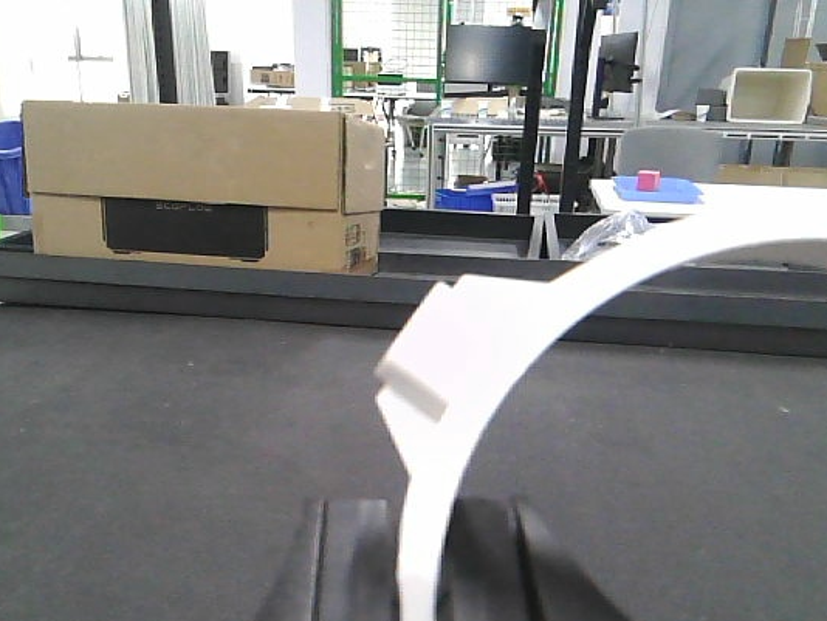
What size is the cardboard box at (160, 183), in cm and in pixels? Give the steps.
Actual size ≈ 50.2 cm
Opposite edges: (28, 177), (382, 194)
Size in pixels = √((382 − 28)² + (194 − 177)²) = 354 px
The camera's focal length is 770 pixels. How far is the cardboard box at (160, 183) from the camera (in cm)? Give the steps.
Depth = focal length × actual size ÷ size in pixels = 770 × 50.2 ÷ 354 = 109.2 cm
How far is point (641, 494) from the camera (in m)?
0.685
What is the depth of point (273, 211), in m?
1.069
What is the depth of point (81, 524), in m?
0.634
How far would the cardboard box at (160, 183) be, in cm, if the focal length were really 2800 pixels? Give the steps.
Depth = focal length × actual size ÷ size in pixels = 2800 × 50.2 ÷ 354 = 397.1 cm
